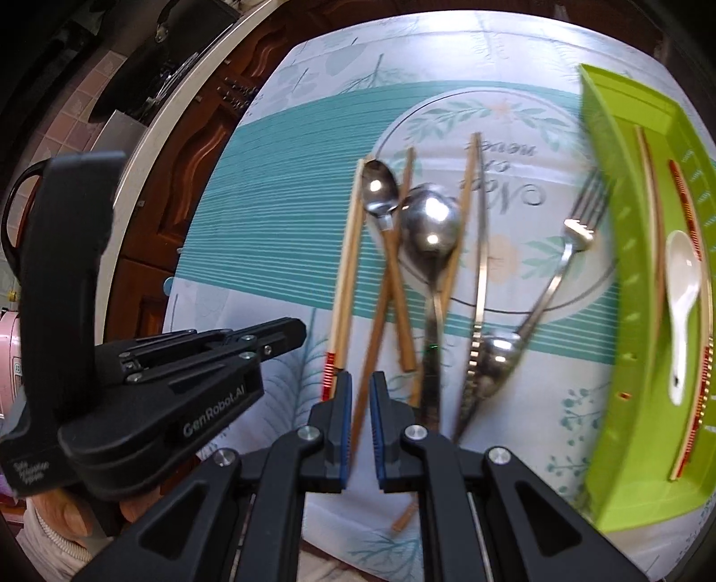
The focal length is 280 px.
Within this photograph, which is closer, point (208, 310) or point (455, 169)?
point (455, 169)

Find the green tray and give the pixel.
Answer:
(627, 269)

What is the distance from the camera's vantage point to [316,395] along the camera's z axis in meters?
0.181

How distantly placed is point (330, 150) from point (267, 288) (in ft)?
0.446

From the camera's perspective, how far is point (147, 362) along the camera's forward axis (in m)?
0.105

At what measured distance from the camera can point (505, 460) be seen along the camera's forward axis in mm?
61

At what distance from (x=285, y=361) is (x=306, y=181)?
0.503 feet

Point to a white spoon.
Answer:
(683, 278)

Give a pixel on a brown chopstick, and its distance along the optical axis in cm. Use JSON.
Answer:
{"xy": [381, 305], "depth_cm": 16.7}

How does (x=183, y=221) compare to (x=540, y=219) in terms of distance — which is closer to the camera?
(x=540, y=219)

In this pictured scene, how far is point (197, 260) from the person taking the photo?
0.898ft

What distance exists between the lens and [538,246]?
0.136 m

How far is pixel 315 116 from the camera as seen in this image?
0.781 feet

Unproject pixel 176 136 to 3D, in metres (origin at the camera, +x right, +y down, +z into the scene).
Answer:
(-0.328, -0.309, 0.336)

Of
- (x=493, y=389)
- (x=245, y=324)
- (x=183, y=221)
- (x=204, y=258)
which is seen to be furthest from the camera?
(x=183, y=221)

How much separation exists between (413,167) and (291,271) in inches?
4.83

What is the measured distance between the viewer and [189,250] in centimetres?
28.7

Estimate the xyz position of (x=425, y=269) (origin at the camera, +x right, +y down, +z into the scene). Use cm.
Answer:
(4.0, -2.4, 16.2)

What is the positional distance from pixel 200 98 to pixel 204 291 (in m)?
0.424

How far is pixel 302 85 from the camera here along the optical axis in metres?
0.267
